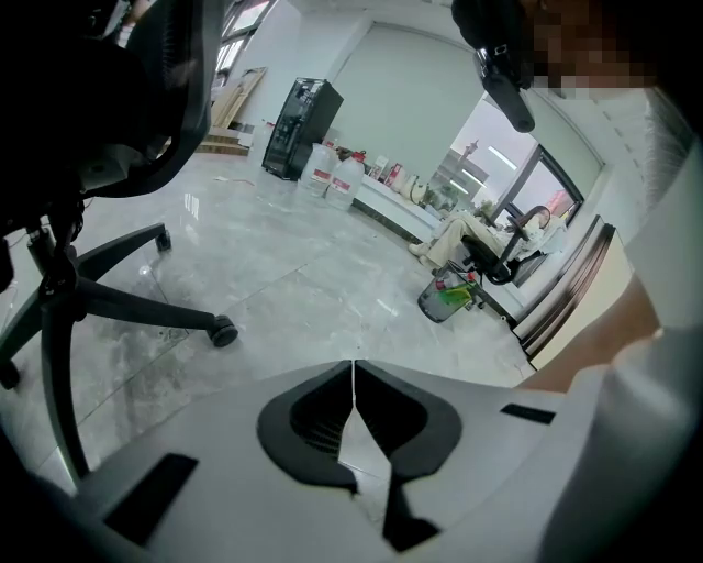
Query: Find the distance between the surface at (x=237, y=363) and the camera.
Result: 11.9 in.
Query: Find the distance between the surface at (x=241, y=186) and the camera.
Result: 38.0 in.
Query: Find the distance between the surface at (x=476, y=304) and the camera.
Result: 57.5 in.
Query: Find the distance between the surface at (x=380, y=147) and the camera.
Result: 64.9 in.
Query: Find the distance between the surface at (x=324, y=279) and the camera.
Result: 25.5 in.
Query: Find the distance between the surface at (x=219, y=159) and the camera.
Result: 49.0 in.
